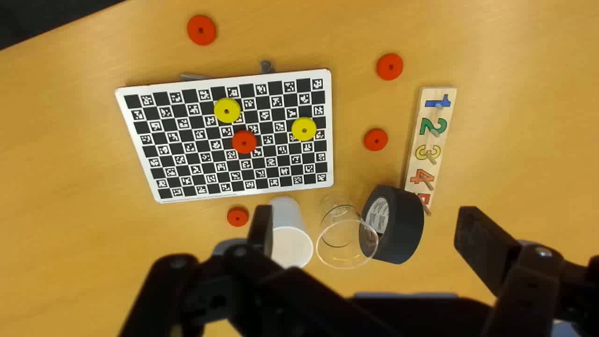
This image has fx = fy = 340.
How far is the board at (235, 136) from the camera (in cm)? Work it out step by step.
Actual size ≈ 29.8 cm
Edges: (134, 146), (331, 127)
Size in pixels = √((331 − 134)² + (146 − 127)²) = 198 px
Depth = focal length × actual size ÷ size in pixels = 340 × 29.8 ÷ 198 = 51.2 cm
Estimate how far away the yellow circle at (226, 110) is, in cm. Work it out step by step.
Actual size ≈ 3.7 cm
Edges: (214, 110), (240, 110)
Size in pixels = 240 − 214 = 26 px
Depth = focal length × actual size ÷ size in pixels = 340 × 3.7 ÷ 26 = 48.4 cm
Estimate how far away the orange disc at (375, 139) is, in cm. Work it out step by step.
Actual size ≈ 3.7 cm
Edges: (364, 139), (387, 139)
Size in pixels = 387 − 364 = 23 px
Depth = focal length × actual size ÷ size in pixels = 340 × 3.7 ÷ 23 = 54.7 cm
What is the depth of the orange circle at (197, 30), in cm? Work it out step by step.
Actual size ≈ 3.7 cm
Edges: (187, 30), (215, 30)
Size in pixels = 215 − 187 = 28 px
Depth = focal length × actual size ÷ size in pixels = 340 × 3.7 ÷ 28 = 44.9 cm
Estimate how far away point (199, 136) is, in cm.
51.5
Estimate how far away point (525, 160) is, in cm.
59.2
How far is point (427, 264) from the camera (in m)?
0.696
